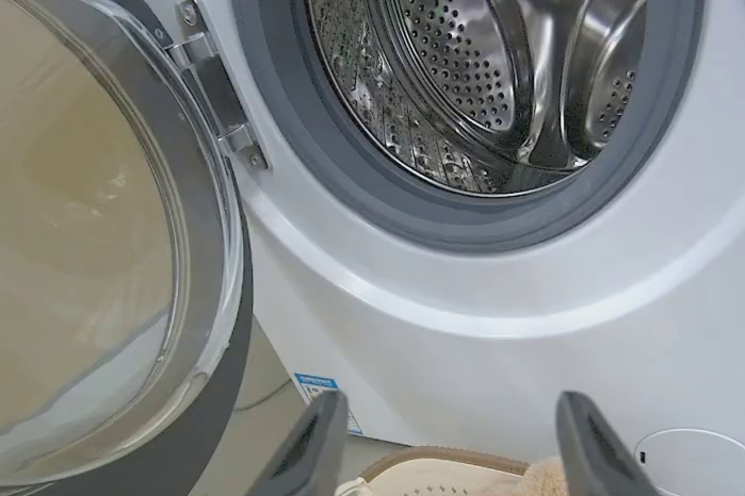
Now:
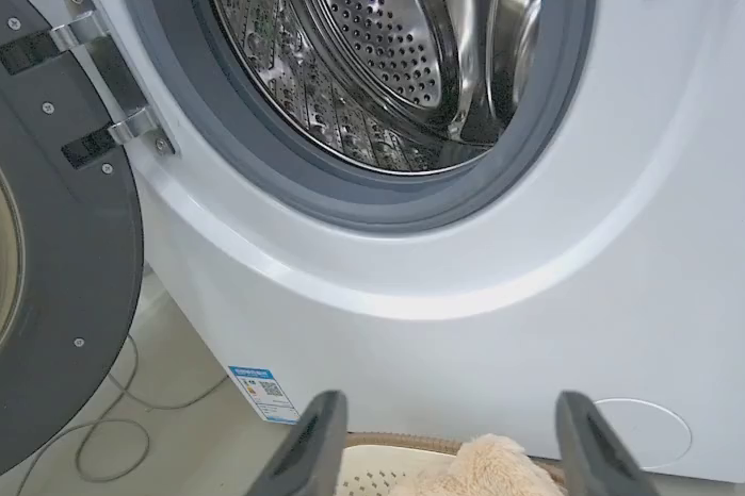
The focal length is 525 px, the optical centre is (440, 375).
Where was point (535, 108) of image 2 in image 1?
[630, 135]
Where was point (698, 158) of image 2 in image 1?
out of view
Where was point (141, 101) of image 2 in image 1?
[241, 118]
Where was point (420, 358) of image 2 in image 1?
[487, 375]
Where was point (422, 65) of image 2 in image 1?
[496, 90]
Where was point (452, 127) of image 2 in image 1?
[521, 151]
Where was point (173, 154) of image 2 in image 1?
[265, 169]
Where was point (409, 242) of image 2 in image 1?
[488, 261]
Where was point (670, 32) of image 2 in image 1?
out of view
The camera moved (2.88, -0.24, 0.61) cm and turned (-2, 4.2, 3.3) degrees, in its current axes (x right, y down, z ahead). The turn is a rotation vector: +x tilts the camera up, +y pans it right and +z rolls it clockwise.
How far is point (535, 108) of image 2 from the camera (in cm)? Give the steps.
Match in image 1: (630, 135)
Lens distortion: small
Corrected for the turn = (630, 135) rotated by (2, -4.2, -3.3) degrees = (576, 109)
Disparity in x = 576 - 535 = 41 px
Pixels from centre = 576 - 440 = 136 px
Depth = (focal length · move right - pixels from centre · move ahead) / disparity = (525 · 2.88 - 136 · 0.61) / 41 = (1512 - 82.96) / 41 = 1429.04 / 41 = 34.9 cm
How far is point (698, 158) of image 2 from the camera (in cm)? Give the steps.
Match in image 1: out of view, so can't triangulate
Estimated depth ≈ 31.3 cm
